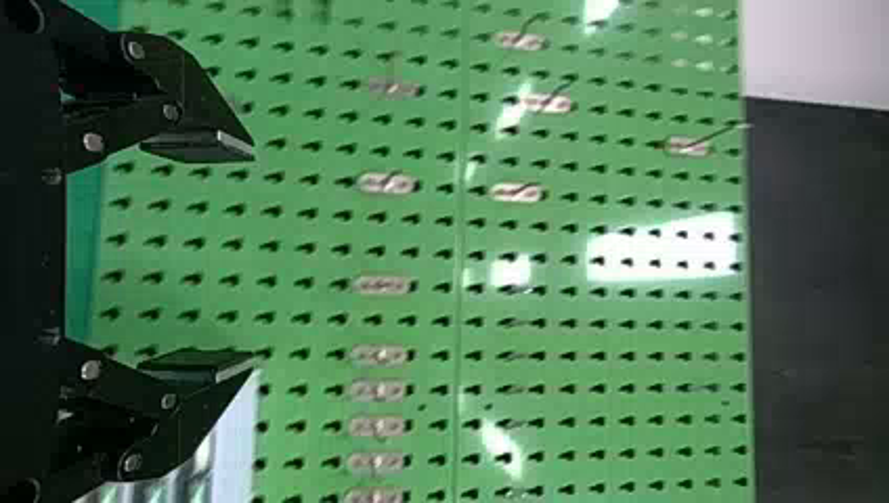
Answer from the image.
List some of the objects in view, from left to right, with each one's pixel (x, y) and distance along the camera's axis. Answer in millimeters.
metal pegboard hook: [391, 59]; 692 mm
green pegboard: [481, 250]; 687 mm
metal pegboard hook: [521, 38]; 729 mm
metal pegboard hook: [688, 147]; 757 mm

